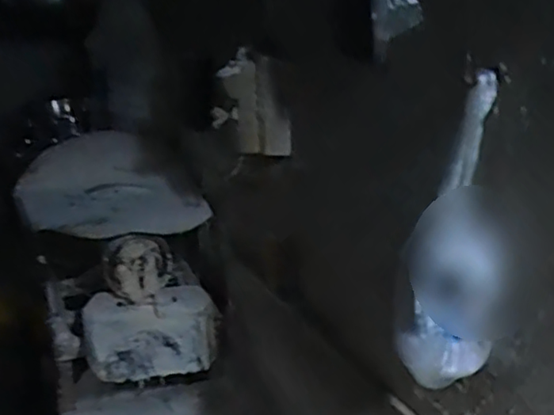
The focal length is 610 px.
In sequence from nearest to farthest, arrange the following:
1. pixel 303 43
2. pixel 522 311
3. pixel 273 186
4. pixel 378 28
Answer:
pixel 522 311 < pixel 378 28 < pixel 303 43 < pixel 273 186

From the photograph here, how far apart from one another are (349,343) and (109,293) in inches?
19.44

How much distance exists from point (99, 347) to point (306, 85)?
1.934 ft

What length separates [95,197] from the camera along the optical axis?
1.206m

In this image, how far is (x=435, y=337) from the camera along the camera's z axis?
46.7 centimetres

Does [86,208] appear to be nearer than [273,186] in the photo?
No

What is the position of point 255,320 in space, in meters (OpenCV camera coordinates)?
(-0.034, 0.183, 0.998)

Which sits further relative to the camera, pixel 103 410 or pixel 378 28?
pixel 103 410

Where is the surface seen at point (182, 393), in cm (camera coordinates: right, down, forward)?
(-17.4, 34.3, 114.2)

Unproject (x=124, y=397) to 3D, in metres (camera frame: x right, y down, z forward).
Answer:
(-0.293, 0.364, 1.193)

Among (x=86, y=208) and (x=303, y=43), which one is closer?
(x=303, y=43)

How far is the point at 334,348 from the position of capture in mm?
854

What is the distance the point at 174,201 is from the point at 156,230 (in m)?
0.108

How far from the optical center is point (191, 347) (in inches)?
42.18

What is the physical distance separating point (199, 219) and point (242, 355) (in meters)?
0.263

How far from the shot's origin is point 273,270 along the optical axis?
38.11 inches

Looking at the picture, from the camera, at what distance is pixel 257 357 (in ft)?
3.316

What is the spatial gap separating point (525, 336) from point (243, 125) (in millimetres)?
498

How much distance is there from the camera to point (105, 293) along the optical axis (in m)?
1.119

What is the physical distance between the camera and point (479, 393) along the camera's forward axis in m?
0.539

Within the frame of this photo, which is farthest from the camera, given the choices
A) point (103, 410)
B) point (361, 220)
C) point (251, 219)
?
point (103, 410)

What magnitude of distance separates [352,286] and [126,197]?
2.090 ft

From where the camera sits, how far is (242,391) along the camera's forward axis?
3.472 feet
